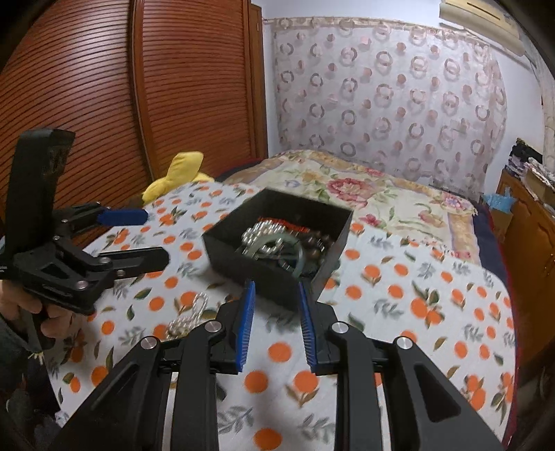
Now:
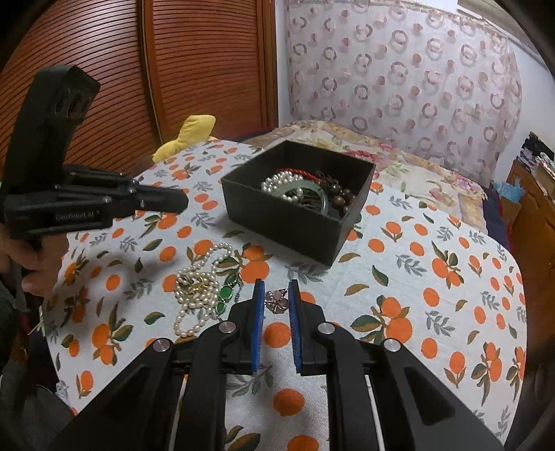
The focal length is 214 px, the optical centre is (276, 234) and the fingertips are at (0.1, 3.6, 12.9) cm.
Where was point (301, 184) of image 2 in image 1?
[279, 236]
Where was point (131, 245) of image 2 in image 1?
[122, 292]
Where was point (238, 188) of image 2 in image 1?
[218, 243]
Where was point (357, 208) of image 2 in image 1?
[335, 255]
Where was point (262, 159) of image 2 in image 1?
[242, 210]
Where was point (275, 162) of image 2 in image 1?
[256, 211]
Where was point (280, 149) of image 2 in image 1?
[259, 199]
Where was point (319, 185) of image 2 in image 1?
[297, 236]
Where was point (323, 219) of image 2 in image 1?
[295, 280]
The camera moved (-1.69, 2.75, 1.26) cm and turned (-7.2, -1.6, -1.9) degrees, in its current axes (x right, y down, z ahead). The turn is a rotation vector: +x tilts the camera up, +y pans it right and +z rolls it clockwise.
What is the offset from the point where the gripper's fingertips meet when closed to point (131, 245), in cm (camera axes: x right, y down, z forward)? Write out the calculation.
Match in image 1: (122, 292)
Lens distortion: too large to triangulate
Depth by eye ≈ 22.1 cm
Right of the camera ≈ -18.0 cm
Down from the camera ≈ 1.3 cm
From the fingertips = (right, down, depth) - fingertips = (-18.0, 1.3, 22.1) - (0.1, 3.6, 12.9) = (-18.1, -2.3, 9.2) cm
If I closed now, would that point be between the fingertips? no
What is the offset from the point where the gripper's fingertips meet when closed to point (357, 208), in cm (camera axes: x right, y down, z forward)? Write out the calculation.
Match in image 1: (335, 255)
Lens distortion: too large to triangulate
Depth by eye ≈ 20.3 cm
Right of the camera ≈ 8.2 cm
Down from the camera ≈ -2.6 cm
From the fingertips = (right, down, depth) - fingertips = (8.2, -2.6, 20.3) - (0.1, 3.6, 12.9) = (8.1, -6.2, 7.4) cm
If I closed now, would that point be between the fingertips? no
